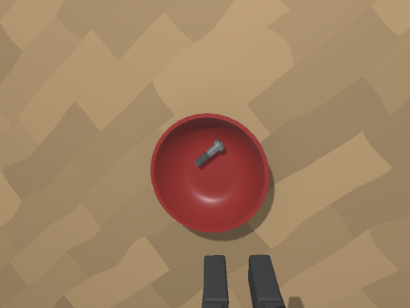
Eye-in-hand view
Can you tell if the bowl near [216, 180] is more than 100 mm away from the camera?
yes
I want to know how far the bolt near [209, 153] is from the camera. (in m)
Maybe 0.245 m.
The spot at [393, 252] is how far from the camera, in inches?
That's 9.3 in.
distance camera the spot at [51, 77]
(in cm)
The spot at [51, 77] sits about 28.1 cm away.
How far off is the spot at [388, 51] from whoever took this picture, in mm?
I'd estimate 219 mm.
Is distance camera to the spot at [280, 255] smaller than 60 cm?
yes
